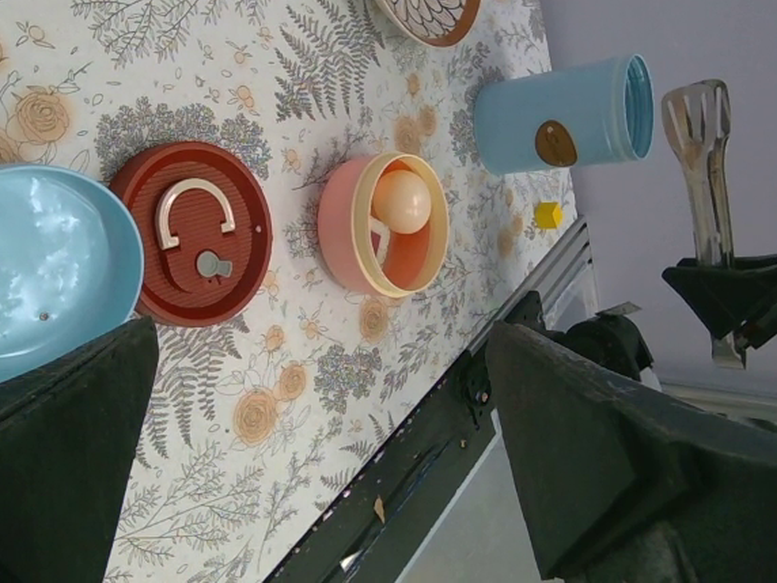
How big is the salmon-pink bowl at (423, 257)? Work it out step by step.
Actual size ≈ 10.7 cm
Edges: (383, 154), (383, 295)
Apparent size = 295 - 154 = 141 px
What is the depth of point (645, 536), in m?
0.076
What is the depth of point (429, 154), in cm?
58.1
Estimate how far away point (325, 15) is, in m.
0.467
